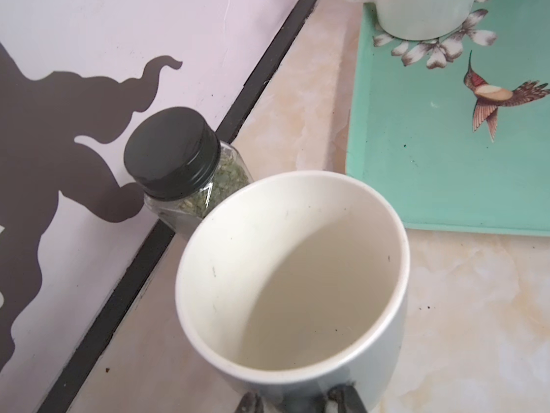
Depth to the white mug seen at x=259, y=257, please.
Approximately 14.7cm

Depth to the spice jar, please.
Approximately 14.5cm

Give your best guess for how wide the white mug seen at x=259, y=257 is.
Approximately 7.5cm

